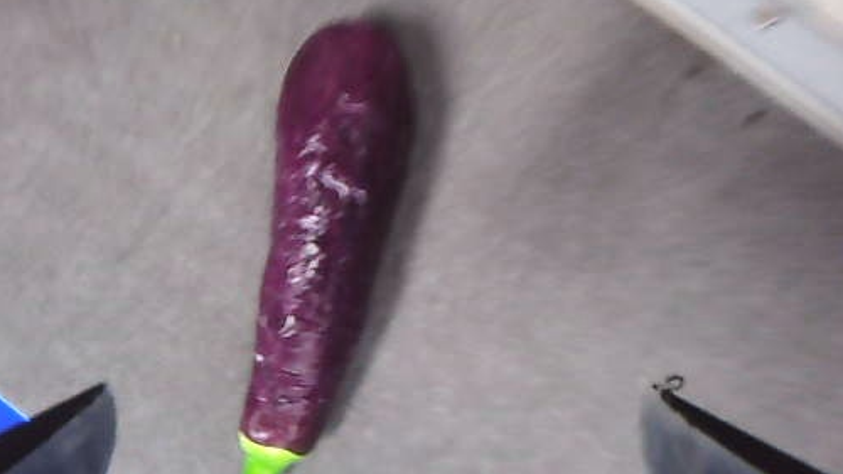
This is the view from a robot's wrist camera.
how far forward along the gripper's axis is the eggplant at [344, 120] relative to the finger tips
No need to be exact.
around 12 centimeters
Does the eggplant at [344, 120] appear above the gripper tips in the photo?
yes
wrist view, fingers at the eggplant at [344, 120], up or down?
up
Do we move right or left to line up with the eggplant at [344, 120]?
left
